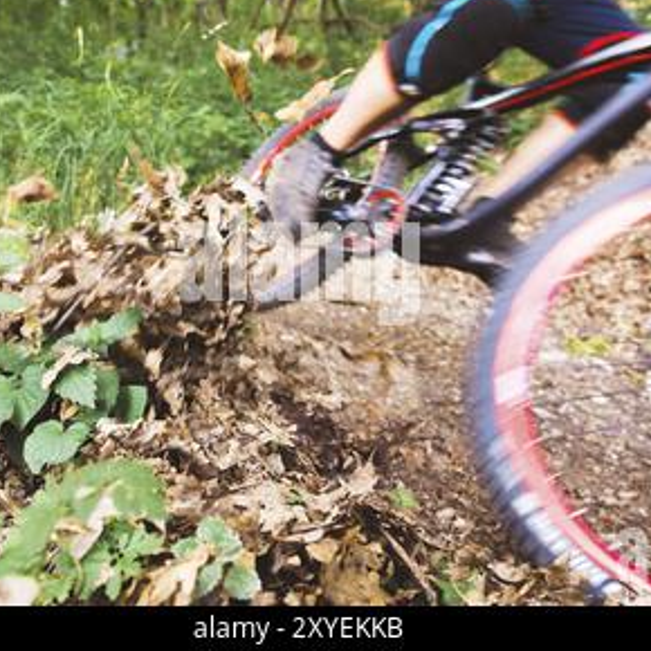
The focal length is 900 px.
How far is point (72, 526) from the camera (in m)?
0.960
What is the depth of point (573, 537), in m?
1.067
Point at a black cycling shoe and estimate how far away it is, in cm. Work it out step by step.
Pixel: (299, 185)
Edge pixels: (286, 230), (315, 140)
Size in the image = √((315 - 286)² + (230 - 140)²) = 95 px
True size ≈ 16.2 cm
Depth = focal length · true size / size in the image = 900 · 16.2 / 95 = 153.5 cm
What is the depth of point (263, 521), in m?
1.053
